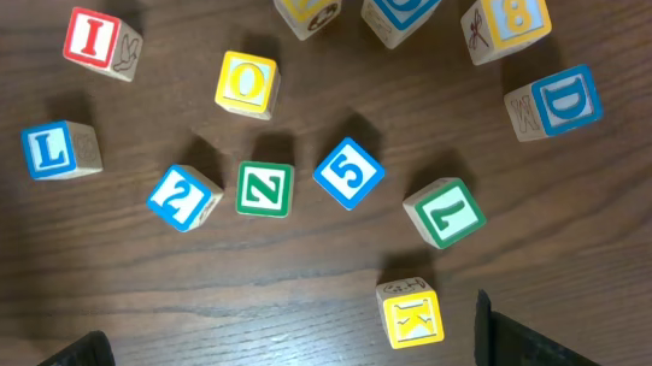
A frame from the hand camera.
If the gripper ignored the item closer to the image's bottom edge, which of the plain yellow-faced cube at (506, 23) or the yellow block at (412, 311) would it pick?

the plain yellow-faced cube

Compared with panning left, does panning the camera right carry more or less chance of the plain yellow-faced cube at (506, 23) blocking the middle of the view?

more

